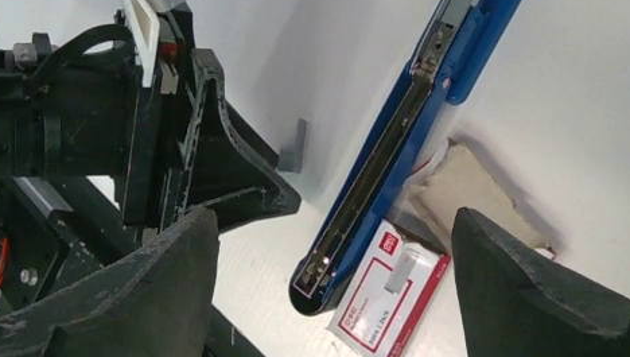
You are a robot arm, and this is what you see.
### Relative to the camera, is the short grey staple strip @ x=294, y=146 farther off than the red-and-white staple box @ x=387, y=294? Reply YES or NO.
YES.

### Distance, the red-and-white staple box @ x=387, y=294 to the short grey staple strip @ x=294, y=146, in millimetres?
Around 115 mm.

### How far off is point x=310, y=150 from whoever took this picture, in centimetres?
Around 36.0 cm.

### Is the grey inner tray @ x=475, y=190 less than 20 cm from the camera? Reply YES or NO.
NO.

